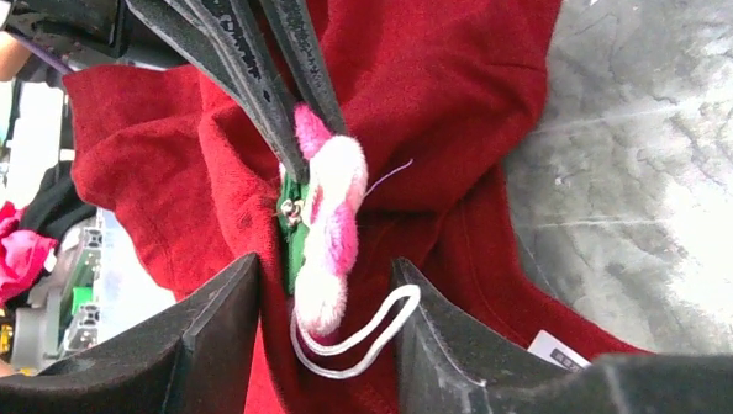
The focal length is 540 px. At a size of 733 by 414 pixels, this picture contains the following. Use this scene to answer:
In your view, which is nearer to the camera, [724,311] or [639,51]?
[724,311]

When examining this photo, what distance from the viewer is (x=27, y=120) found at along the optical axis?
8.240ft

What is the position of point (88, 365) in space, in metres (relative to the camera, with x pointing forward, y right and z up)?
(0.072, -0.038, -0.022)

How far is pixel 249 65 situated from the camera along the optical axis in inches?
4.67

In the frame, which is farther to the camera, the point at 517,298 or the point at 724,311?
the point at 517,298

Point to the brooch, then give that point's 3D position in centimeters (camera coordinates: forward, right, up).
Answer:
[328, 217], at (11.9, -0.8, -0.2)

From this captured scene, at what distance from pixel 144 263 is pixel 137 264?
0.21m

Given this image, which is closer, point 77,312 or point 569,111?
point 569,111

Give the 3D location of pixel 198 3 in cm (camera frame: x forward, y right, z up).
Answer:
(11.0, -3.5, 4.3)

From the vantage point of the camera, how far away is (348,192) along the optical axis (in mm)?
119

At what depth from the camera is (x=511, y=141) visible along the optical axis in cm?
16.4

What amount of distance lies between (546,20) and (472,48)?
24 millimetres

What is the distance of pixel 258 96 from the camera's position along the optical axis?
0.12 meters

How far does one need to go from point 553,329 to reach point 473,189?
0.161 ft

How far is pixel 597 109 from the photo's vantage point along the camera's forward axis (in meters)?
0.15

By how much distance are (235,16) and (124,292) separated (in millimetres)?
590

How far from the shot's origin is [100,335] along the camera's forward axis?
70.4 centimetres

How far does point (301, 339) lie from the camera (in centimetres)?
13.0
